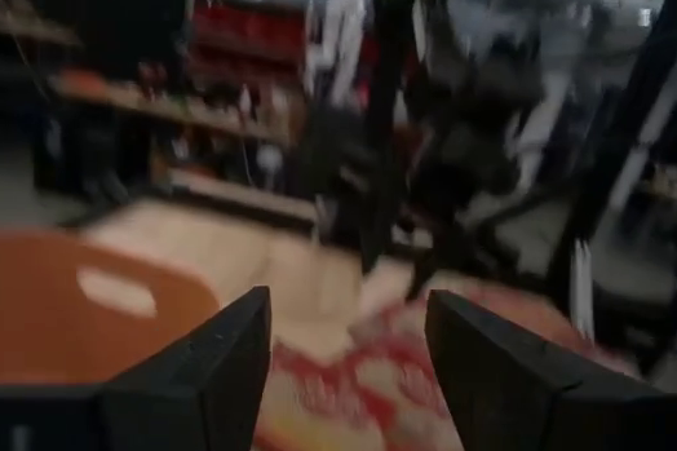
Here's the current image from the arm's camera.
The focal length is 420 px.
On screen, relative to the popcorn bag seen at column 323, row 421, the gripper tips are higher.
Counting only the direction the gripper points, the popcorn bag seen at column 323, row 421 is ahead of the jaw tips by 7 in.
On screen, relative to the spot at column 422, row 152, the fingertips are lower.
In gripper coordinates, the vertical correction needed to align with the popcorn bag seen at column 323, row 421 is 8 in down.
